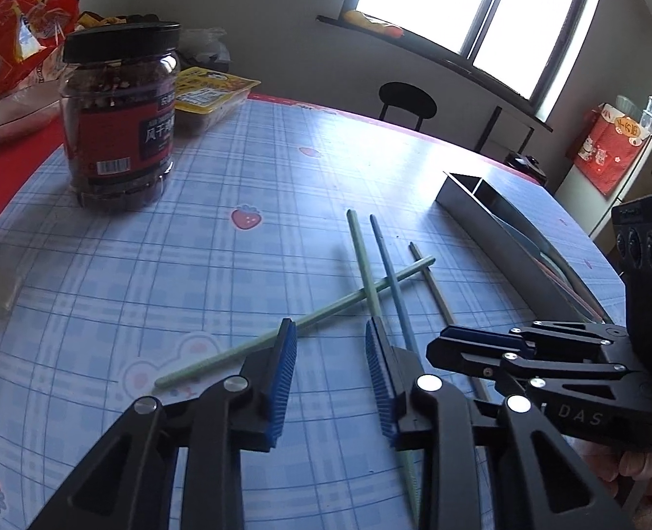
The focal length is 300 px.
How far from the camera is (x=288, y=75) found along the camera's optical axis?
1.02 m

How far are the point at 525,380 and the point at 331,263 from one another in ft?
0.51

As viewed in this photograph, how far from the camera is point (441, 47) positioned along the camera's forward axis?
1.09 metres

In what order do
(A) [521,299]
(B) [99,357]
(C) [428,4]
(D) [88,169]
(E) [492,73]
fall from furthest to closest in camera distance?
(E) [492,73] > (C) [428,4] > (A) [521,299] > (D) [88,169] > (B) [99,357]

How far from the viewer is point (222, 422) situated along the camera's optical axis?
6.4 centimetres

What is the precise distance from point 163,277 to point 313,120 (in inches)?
14.41

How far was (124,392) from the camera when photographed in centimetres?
11.5

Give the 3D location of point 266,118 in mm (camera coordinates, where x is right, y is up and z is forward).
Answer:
(-88, 211, 392)

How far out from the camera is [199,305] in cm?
16.5

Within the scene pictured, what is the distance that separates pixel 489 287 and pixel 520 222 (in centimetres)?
13.8

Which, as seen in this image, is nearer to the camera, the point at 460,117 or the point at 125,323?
the point at 125,323

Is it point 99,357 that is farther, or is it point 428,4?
point 428,4

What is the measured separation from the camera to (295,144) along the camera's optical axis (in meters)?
0.35

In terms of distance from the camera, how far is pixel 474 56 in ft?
3.73

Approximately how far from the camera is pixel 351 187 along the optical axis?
12.35 inches

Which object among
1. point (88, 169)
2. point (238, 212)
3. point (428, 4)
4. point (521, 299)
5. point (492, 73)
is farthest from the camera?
point (492, 73)

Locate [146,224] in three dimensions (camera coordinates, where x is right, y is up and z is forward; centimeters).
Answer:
(-13.4, 2.9, 19.3)

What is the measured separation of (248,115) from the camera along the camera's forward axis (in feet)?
1.27

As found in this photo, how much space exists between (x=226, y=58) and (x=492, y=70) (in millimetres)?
1419

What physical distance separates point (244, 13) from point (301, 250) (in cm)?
113.0

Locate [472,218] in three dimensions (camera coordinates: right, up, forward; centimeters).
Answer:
(16.8, 5.3, 31.3)

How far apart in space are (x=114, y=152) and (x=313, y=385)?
19.7 centimetres

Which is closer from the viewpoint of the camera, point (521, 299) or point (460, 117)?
point (521, 299)
